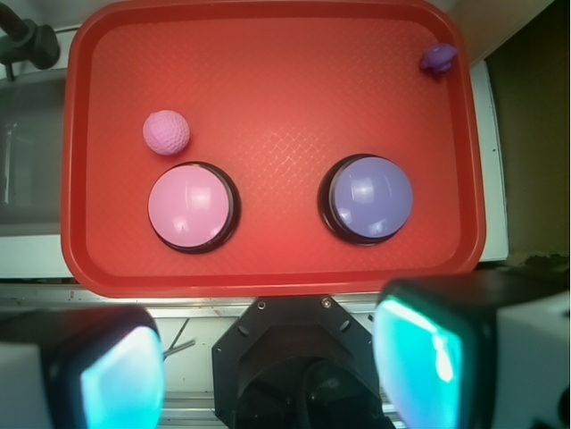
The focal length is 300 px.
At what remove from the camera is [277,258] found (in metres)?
0.282

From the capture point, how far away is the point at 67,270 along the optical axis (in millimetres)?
286

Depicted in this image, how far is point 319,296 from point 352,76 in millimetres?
221

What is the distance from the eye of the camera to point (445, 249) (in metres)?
0.285

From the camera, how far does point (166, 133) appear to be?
258mm

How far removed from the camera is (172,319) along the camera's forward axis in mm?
284

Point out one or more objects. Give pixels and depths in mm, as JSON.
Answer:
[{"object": "pink button", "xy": [187, 206], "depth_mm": 251}, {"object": "ball", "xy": [166, 132], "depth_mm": 257}]

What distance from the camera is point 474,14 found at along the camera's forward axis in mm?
251

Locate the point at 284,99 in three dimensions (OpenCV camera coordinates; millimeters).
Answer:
(13, -119, 293)

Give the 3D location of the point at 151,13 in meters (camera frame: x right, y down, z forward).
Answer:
(-0.124, -0.211, 0.288)

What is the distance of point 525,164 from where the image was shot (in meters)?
0.268

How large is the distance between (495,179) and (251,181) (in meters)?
0.256

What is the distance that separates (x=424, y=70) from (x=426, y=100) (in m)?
0.033

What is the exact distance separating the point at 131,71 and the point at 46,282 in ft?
0.765

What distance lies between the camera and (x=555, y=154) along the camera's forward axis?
0.233 meters
